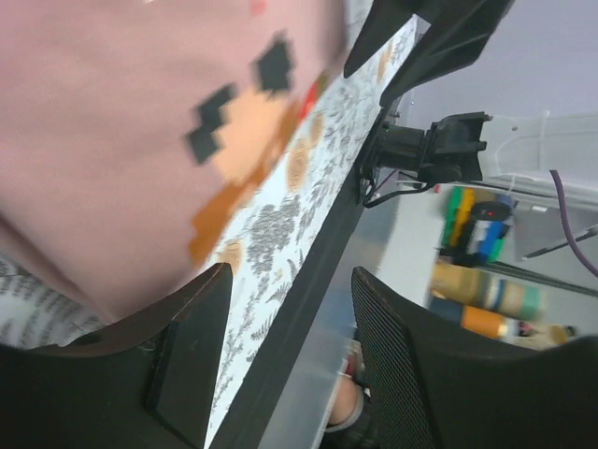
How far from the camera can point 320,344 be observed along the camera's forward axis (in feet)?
1.73

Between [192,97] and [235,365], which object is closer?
[192,97]

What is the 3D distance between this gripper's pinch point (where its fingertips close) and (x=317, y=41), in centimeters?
14.3

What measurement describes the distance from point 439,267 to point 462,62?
2708 mm

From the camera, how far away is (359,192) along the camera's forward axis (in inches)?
19.95

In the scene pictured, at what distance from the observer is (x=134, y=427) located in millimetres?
66

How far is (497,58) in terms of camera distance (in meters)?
0.66

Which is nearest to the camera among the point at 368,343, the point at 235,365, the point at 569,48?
the point at 368,343

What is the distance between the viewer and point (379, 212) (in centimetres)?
73.8

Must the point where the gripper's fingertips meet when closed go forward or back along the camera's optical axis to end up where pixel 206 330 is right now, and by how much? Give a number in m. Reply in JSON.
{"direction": "back", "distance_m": 0.037}

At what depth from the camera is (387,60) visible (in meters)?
0.49

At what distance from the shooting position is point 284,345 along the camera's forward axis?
37.5cm

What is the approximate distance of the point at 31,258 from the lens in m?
0.11

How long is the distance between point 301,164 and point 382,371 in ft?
0.73

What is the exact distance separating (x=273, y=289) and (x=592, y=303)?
2985 mm

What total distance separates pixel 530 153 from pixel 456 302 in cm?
243.8

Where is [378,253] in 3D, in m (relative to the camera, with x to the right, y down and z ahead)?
(0.208, 0.060, 0.874)

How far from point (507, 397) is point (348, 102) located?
0.36m

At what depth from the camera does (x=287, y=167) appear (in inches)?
10.85

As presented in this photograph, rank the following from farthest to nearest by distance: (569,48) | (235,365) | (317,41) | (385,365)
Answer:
(569,48), (235,365), (317,41), (385,365)

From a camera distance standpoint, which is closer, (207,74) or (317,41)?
(207,74)

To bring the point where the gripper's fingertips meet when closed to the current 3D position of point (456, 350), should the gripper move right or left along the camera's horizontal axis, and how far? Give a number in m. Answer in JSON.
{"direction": "right", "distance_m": 0.031}

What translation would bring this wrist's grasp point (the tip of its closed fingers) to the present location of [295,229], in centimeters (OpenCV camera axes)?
(0.5, -1.6, 17.3)

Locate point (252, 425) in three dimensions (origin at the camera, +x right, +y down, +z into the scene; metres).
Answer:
(-0.037, 0.186, 0.344)

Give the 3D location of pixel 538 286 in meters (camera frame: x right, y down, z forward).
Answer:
(1.747, 0.415, 2.564)

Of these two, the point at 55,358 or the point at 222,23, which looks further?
the point at 222,23

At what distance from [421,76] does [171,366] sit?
9.67 inches
